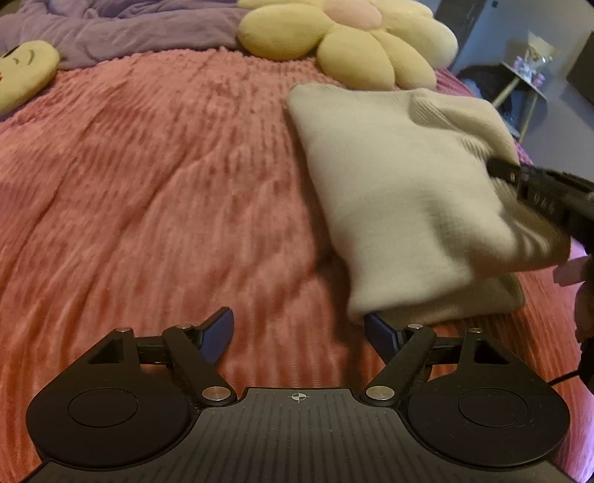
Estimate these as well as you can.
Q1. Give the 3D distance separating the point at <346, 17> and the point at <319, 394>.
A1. 27 inches.

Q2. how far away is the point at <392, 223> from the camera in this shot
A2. 7 inches.

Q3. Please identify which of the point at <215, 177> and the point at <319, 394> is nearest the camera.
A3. The point at <319, 394>.

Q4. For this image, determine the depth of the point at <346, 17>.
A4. 18 inches.

